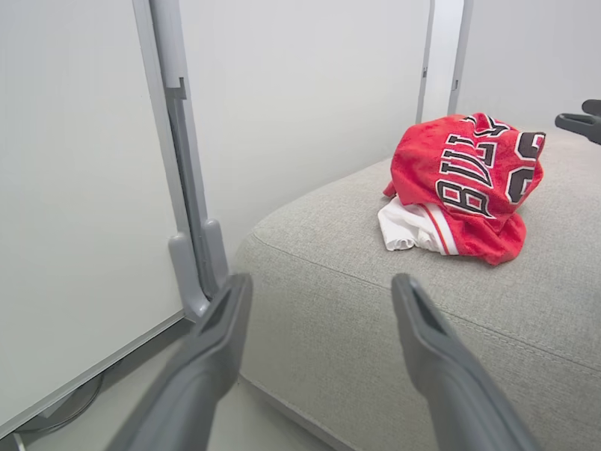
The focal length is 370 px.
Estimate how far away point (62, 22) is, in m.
0.439
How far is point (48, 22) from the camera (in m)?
0.427
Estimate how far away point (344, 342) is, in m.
0.384
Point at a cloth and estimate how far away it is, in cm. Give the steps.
Pixel: (464, 169)
Edge pixels: (391, 163), (523, 200)
Size in the image = sqrt((523 - 391)^2 + (200 - 163)^2) = 137 px
Actual size: about 14.3 cm
Depth = focal length * actual size / size in the image = 370 * 14.3 / 137 = 38.6 cm
